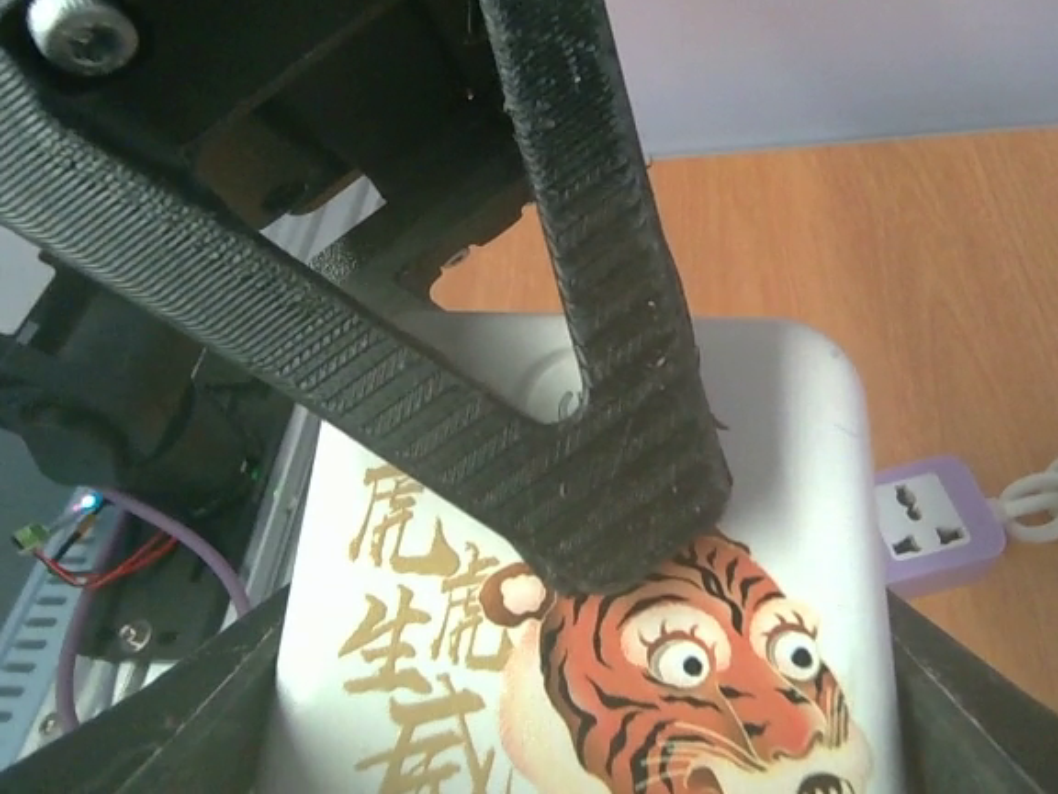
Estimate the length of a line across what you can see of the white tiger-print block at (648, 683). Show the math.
True size ≈ 2.8 cm
Edge pixels: (500, 705), (822, 658)
Size in the image = sqrt((822 - 500)^2 + (705 - 658)^2) = 325 px
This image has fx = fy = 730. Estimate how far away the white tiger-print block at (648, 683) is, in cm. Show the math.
Depth = focal length * true size / size in the image = 730 * 2.8 / 325 = 6.3 cm
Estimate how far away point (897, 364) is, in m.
0.39
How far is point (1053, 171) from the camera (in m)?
0.45
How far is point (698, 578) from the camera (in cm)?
6.3
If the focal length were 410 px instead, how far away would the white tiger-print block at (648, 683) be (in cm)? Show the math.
Depth = focal length * true size / size in the image = 410 * 2.8 / 325 = 3.5 cm
